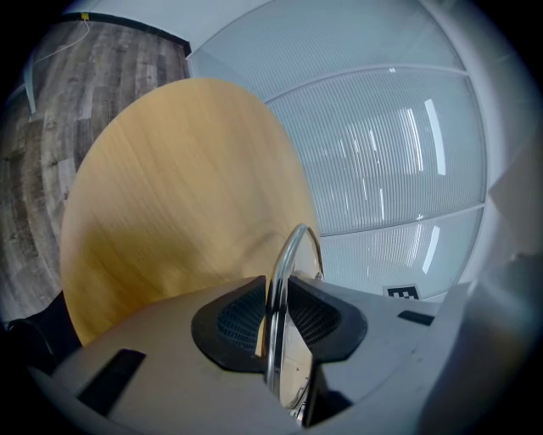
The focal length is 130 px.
In this photo, of the surface at (229,228) and the surface at (254,252), the more distant one is the surface at (254,252).
Of the surface at (169,127) and the surface at (234,232), the one with the larger depth is the surface at (234,232).
The depth of the surface at (355,165) is 70.3 centimetres.
Of the surface at (214,185) and the surface at (337,191), the shallower in depth is the surface at (214,185).
distance from the surface at (337,191) to the surface at (229,228) is roughly 84.5 centimetres
distance from the surface at (214,185) to the surface at (254,252) is roughly 10.7 centimetres
